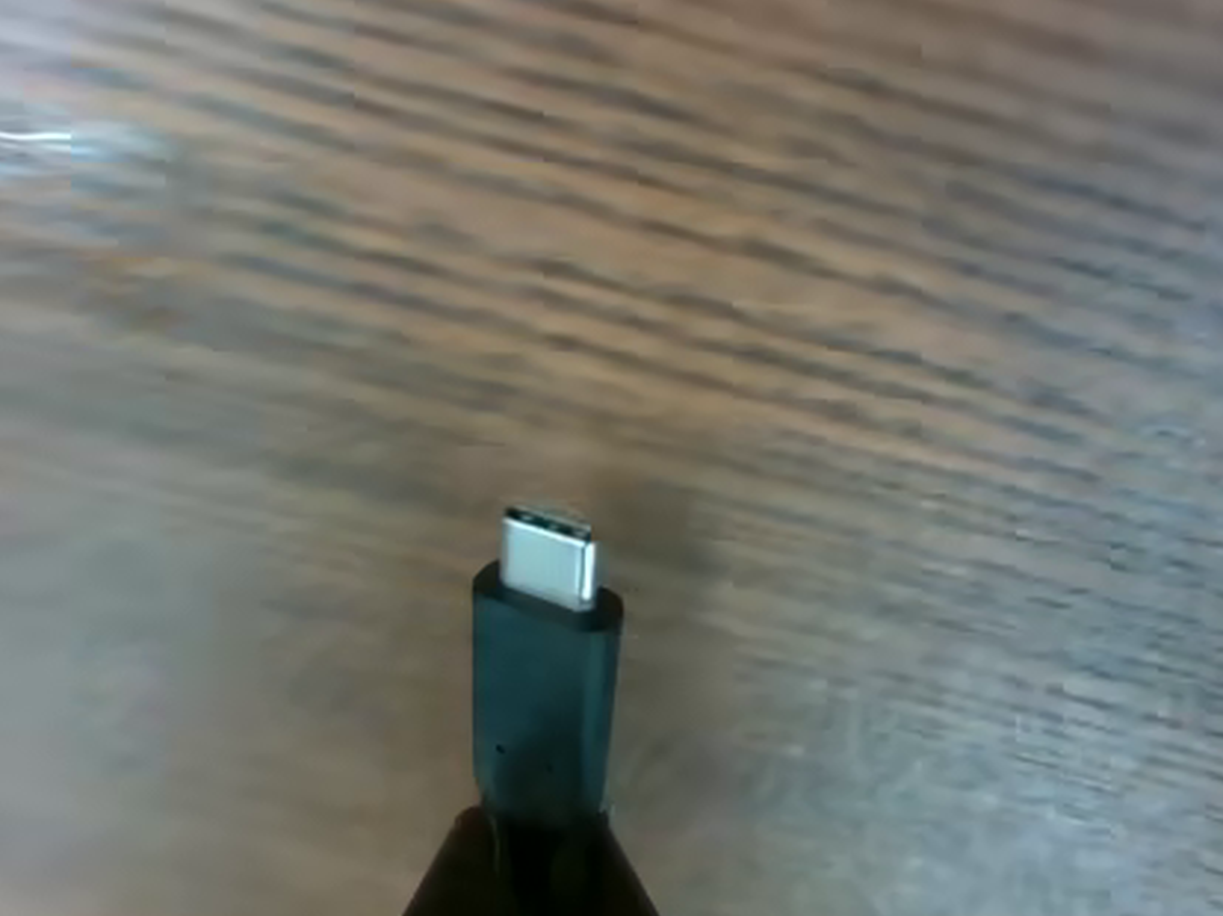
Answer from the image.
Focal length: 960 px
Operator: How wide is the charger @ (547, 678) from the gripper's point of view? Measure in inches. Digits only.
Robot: 0.5
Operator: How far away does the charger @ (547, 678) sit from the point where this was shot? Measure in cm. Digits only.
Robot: 8.1
